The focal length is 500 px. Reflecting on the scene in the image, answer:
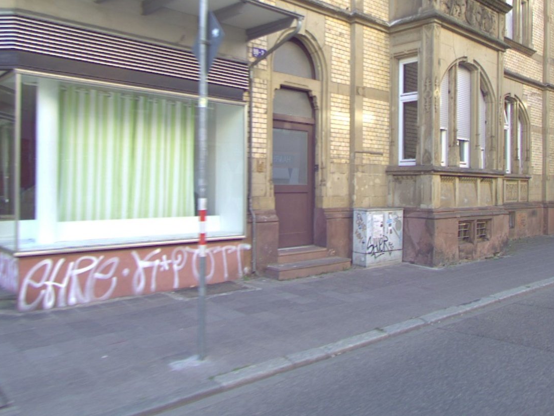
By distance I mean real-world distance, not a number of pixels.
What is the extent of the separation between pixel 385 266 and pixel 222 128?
3.74 metres

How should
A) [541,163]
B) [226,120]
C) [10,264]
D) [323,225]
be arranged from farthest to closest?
[541,163]
[323,225]
[226,120]
[10,264]

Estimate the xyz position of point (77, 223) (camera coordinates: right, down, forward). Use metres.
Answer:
(-2.63, 0.19, 6.50)

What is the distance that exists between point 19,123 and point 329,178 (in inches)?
213

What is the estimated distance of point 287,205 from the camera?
8.86 m

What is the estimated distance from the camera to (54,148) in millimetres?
6015

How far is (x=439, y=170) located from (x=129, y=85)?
19.9 feet

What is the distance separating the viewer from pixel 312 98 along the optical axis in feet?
30.2

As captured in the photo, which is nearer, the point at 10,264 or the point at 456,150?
the point at 10,264

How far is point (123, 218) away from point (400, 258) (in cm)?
546

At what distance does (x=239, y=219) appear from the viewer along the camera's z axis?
783 centimetres

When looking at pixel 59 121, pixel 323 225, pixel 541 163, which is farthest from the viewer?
pixel 541 163

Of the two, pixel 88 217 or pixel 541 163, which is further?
pixel 541 163

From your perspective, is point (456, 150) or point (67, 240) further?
point (456, 150)

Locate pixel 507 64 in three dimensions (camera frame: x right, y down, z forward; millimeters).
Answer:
(6433, -3854, 14142)

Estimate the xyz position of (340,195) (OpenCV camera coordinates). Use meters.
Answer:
(1.17, -0.23, 9.44)

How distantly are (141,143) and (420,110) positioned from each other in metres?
5.49

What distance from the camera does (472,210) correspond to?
10.4 metres

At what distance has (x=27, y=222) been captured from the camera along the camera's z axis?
258 inches

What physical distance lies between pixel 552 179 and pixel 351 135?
392 inches

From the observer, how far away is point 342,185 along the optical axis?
953 cm

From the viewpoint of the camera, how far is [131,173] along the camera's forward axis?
7122 mm

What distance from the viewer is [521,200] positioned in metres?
14.9
